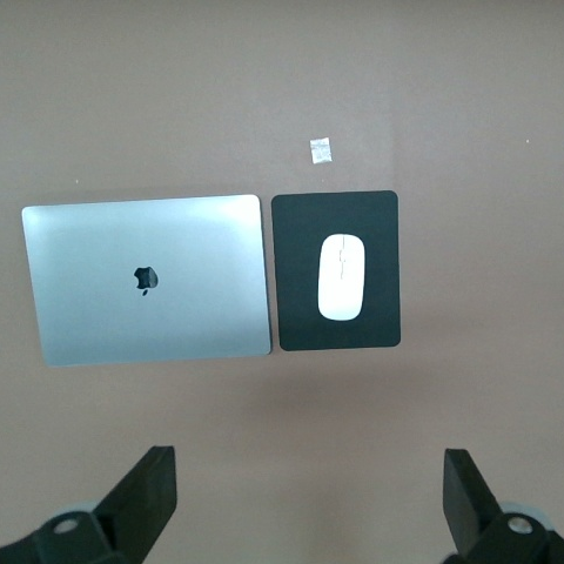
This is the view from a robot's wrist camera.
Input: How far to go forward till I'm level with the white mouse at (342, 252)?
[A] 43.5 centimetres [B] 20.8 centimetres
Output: [A] 43.5 centimetres
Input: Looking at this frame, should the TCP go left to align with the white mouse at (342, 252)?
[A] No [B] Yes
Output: [A] No
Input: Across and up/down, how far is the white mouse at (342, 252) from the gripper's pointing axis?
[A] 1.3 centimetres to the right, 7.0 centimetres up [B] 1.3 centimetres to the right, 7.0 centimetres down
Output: [A] 1.3 centimetres to the right, 7.0 centimetres up
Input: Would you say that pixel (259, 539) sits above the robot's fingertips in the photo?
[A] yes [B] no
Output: [B] no
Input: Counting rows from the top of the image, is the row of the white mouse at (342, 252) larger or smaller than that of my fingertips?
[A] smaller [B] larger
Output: [A] smaller
